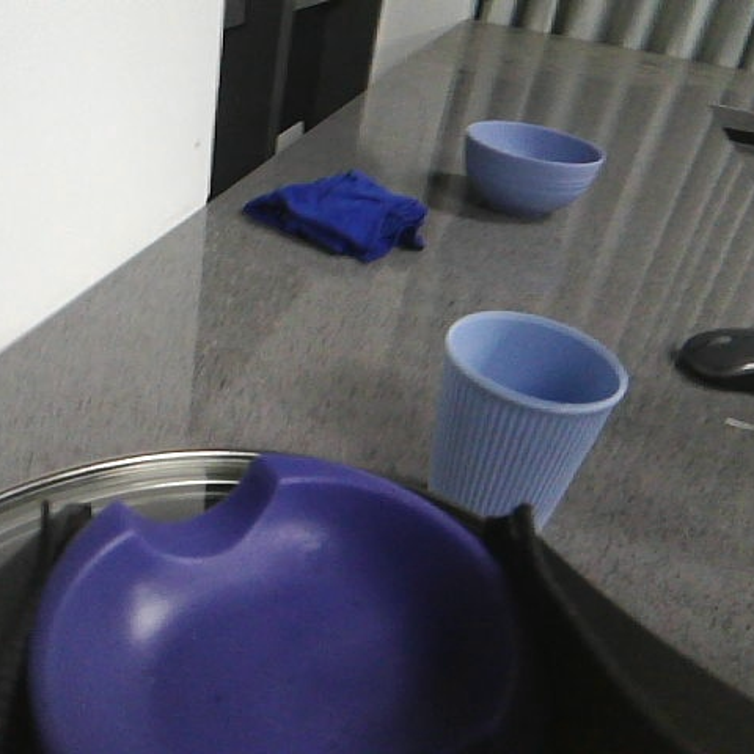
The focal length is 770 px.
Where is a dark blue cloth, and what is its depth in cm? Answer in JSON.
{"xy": [346, 212], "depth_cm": 71.4}
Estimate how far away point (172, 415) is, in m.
0.463
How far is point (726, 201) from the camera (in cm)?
100.1
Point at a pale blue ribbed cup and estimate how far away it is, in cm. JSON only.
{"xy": [517, 409], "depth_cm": 33.3}
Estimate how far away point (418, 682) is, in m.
0.095
